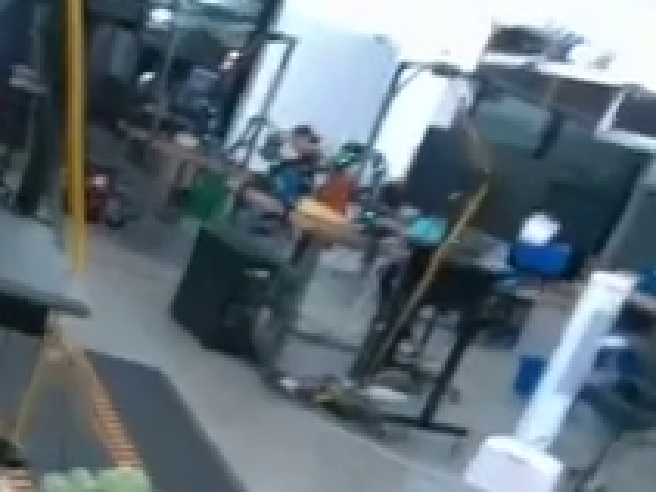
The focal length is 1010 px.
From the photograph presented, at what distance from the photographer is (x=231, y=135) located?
17.444 ft

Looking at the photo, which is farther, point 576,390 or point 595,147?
point 595,147

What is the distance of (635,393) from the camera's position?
4.942 meters

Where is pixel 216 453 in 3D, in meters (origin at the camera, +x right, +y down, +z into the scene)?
(-0.396, 0.738, 3.575)

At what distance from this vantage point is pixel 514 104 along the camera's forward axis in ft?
17.449

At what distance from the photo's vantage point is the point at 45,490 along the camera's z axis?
69.6 centimetres

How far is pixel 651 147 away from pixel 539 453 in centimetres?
165.5

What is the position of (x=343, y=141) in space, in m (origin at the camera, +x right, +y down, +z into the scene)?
(0.052, -0.517, 5.345)

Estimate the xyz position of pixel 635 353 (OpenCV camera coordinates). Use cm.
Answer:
(134.9, 50.3, 496.1)

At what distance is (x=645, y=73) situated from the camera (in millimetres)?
5313

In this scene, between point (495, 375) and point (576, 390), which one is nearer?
point (576, 390)

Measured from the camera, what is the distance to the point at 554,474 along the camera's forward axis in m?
4.540

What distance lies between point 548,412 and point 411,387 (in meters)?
0.626

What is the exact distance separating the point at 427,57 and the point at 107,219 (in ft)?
5.955

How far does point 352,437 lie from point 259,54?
204.2 centimetres

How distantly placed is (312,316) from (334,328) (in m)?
0.121

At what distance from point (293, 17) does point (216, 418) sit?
7.559ft

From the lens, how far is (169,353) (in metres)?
4.523

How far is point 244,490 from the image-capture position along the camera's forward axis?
3.325 metres

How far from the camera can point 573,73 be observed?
5.318 m
